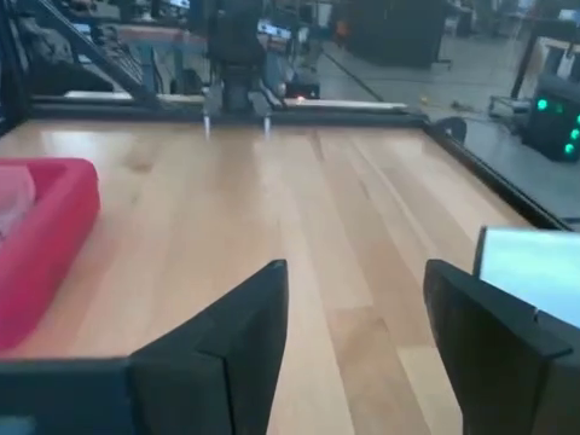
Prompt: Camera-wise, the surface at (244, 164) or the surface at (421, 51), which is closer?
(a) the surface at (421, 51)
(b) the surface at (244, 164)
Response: (b)

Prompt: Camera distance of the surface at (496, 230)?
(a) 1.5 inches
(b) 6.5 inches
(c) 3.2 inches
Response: (b)

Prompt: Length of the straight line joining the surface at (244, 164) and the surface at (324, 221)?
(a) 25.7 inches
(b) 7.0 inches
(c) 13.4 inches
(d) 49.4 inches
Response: (b)

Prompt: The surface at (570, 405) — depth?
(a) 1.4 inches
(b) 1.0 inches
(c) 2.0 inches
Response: (c)

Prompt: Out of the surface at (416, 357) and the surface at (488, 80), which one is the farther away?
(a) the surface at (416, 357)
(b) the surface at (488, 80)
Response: (b)

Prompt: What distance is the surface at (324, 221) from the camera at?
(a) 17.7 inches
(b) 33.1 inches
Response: (a)

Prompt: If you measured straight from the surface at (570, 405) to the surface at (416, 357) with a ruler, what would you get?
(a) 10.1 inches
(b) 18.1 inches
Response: (a)

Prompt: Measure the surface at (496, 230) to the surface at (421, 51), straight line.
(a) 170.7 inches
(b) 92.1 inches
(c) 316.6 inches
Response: (a)

